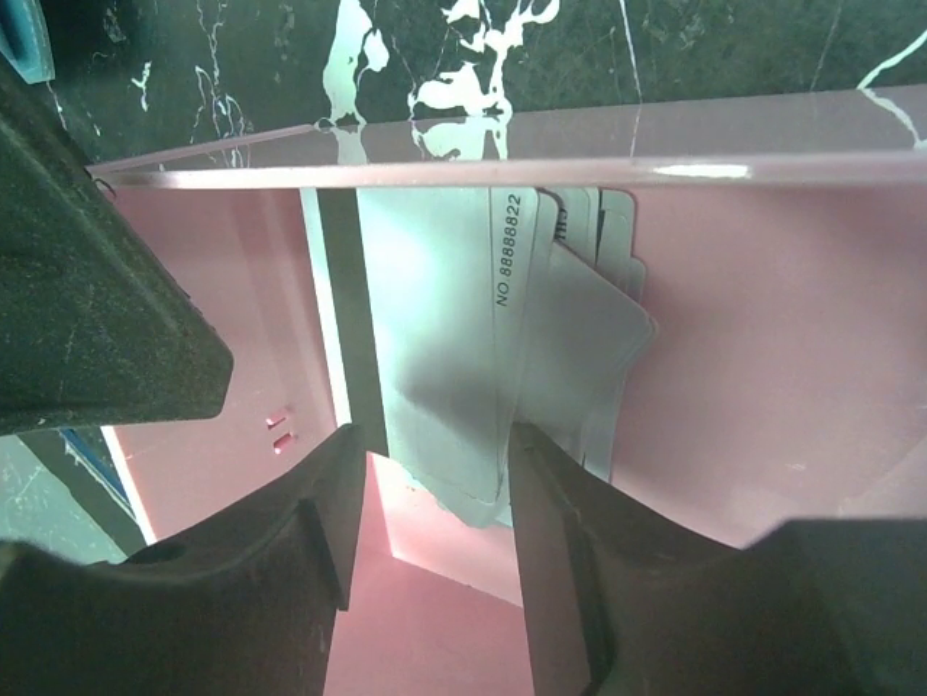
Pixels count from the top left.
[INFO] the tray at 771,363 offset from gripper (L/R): right by 72 mm
